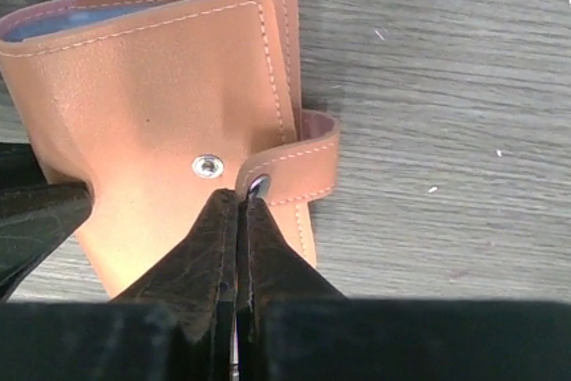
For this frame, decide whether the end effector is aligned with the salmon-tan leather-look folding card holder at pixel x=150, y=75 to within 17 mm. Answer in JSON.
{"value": false}
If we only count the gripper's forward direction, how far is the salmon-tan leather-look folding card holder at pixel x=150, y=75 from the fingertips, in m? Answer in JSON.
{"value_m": 0.02}
